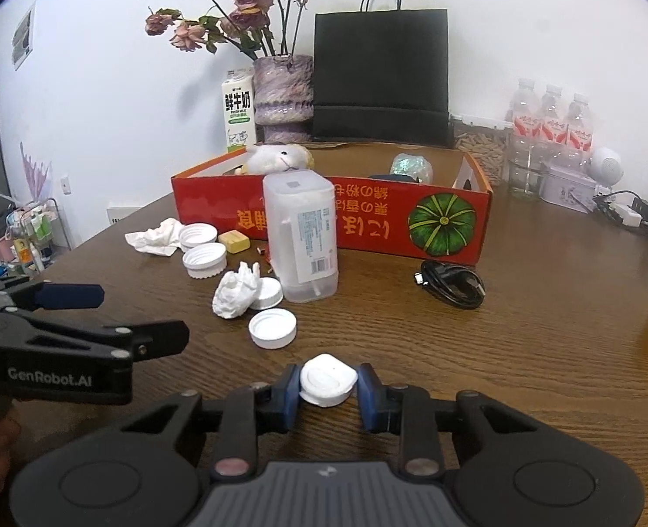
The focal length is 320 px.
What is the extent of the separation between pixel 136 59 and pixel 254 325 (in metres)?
1.07

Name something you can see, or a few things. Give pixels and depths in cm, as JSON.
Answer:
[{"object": "small white rounded case", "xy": [327, 380], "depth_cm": 13.7}, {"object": "flattened tissue", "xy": [154, 239], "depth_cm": 31.6}, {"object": "shiny crumpled wrapper", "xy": [411, 167], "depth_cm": 41.0}, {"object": "table", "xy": [524, 364], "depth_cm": 16.9}, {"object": "white plush toy", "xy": [280, 157], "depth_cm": 34.7}, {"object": "white cap", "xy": [267, 293], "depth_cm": 23.1}]

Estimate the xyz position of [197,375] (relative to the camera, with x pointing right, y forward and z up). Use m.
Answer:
(-0.077, 0.176, -0.066)

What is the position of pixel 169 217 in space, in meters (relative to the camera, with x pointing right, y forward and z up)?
(-0.228, 0.440, 0.072)

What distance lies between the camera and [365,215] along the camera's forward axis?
0.28 meters

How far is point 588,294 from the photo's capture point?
0.23m

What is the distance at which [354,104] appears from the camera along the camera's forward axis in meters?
0.56

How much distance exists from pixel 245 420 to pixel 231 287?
15.3 cm

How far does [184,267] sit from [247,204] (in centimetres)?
8.8

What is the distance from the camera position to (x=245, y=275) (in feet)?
0.72

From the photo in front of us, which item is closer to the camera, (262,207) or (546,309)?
(546,309)

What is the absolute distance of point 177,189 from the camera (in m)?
0.33

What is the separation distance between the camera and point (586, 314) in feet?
0.67

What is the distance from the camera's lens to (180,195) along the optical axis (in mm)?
335

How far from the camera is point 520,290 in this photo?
0.24 metres

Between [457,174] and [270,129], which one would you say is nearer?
[457,174]

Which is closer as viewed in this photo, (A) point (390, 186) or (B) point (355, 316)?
(B) point (355, 316)

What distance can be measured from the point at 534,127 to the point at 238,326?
61.3cm
